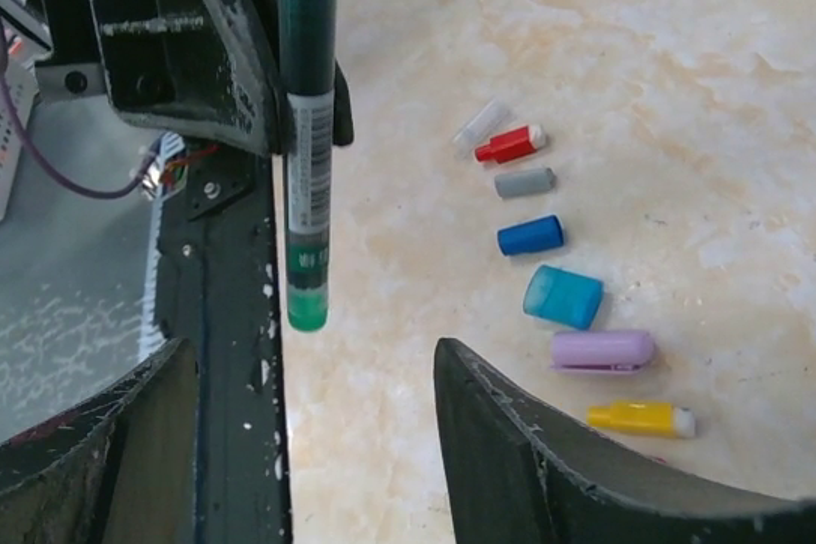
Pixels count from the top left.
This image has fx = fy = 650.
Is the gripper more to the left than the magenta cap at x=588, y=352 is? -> Yes
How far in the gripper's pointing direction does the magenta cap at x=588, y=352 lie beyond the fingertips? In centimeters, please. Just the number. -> 7.3
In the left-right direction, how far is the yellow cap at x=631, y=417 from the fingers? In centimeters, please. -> 12.8 right
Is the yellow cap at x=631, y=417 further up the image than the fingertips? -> No
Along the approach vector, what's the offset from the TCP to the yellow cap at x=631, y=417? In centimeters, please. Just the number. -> 4.3
